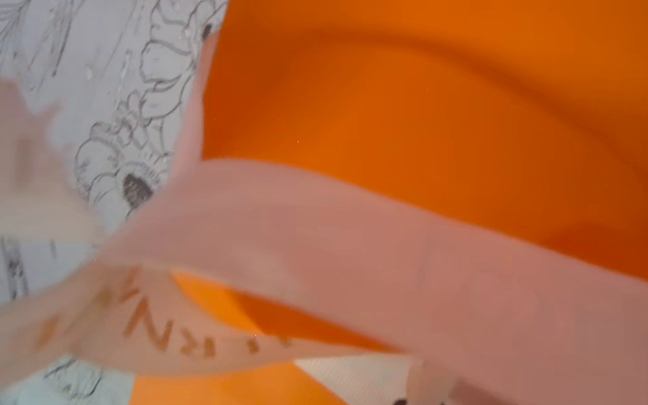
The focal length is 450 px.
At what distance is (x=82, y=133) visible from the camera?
251 millimetres

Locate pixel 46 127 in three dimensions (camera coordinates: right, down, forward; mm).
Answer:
(-140, -38, 268)

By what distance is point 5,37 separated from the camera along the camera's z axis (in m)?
0.291

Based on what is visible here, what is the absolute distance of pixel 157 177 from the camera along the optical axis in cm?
21.8

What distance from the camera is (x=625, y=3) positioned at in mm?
93

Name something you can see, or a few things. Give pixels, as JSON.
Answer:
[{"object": "cream printed ribbon", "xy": [548, 303]}]

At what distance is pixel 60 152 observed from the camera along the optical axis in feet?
0.860

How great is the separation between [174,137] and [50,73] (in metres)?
0.100

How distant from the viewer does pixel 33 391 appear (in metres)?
0.286

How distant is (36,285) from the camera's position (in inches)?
11.05

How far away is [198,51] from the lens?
0.200 m

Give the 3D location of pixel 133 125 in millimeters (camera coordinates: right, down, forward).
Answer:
(-83, -34, 226)
